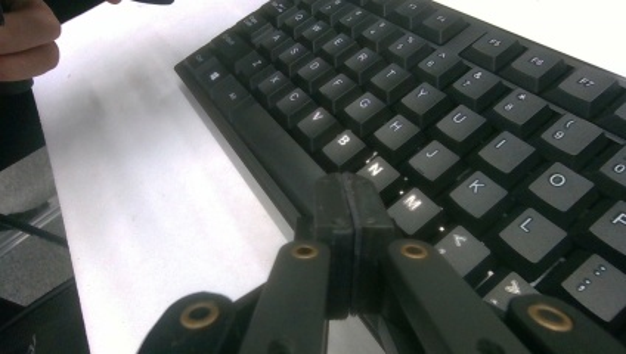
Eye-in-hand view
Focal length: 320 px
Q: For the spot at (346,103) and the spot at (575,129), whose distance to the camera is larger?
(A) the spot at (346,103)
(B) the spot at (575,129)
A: A
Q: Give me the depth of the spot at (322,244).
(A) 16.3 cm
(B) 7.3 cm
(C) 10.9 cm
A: B
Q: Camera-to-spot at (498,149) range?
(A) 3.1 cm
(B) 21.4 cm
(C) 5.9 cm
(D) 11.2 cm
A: D
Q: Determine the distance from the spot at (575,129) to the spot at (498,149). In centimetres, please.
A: 2.6 cm
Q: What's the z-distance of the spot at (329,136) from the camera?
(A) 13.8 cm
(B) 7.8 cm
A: A
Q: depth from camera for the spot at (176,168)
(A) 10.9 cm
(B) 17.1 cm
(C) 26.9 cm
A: B
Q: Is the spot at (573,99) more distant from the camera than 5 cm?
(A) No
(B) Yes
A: B
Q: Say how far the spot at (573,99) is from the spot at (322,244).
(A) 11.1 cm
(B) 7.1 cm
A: A
